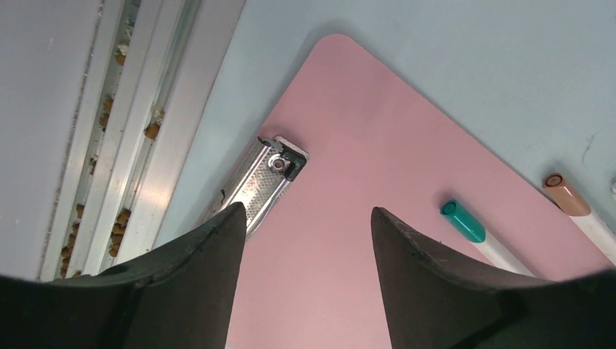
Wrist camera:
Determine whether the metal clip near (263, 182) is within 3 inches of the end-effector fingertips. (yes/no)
Yes.
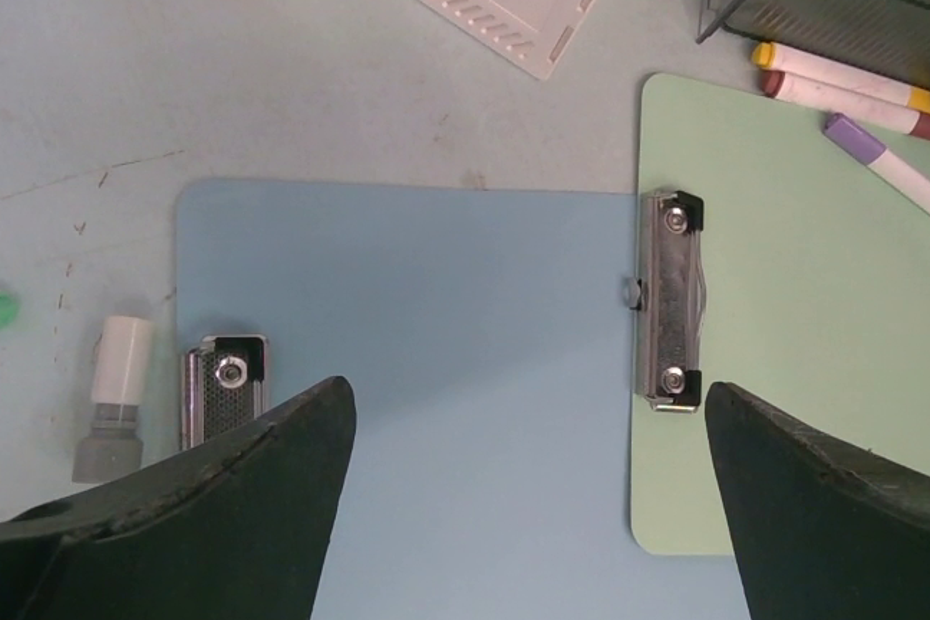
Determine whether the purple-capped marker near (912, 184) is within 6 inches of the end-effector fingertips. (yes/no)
No.
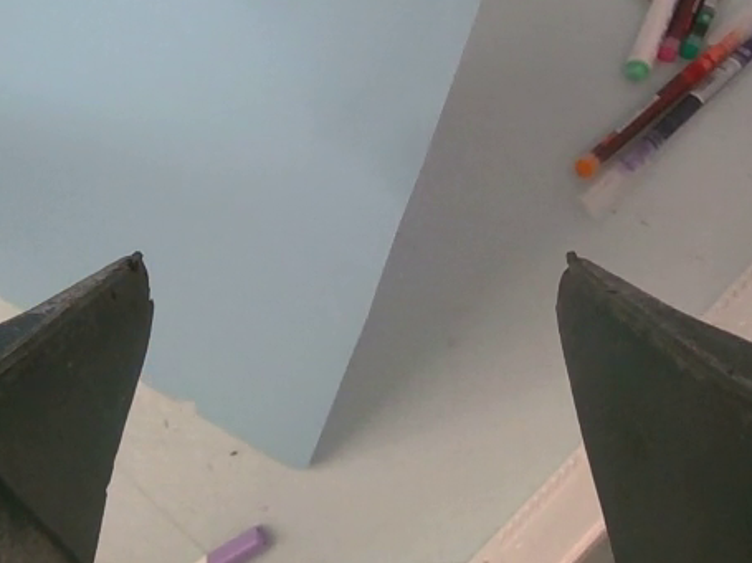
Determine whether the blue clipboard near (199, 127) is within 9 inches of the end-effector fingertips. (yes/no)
Yes.
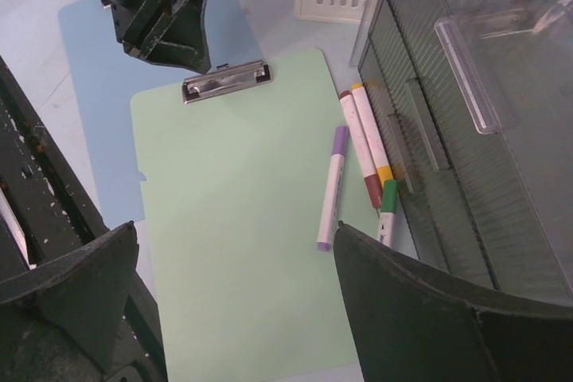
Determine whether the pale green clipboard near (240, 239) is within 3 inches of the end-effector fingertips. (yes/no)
No.
